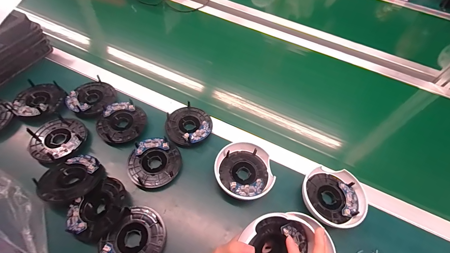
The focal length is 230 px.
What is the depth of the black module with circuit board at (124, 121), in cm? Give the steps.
Endpoints: (96, 122), (147, 121)
Real size ≈ 11.0 cm
Apparent size = √((147 − 96)² + (122 − 121)²) = 51 px
Depth = focal length × real size / apparent size = 230 × 11.0 / 51 = 49.6 cm
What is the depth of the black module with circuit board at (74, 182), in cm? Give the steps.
Endpoints: (39, 197), (102, 165)
Real size ≈ 12.9 cm
Apparent size = √((102 − 39)² + (197 − 165)²) = 71 px
Depth = focal length × real size / apparent size = 230 × 12.9 / 71 = 41.8 cm
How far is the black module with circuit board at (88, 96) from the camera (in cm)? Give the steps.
Endpoints: (73, 112), (109, 84)
Real size ≈ 10.6 cm
Apparent size = √((109 − 73)² + (112 − 84)²) = 46 px
Depth = focal length × real size / apparent size = 230 × 10.6 / 46 = 53.0 cm
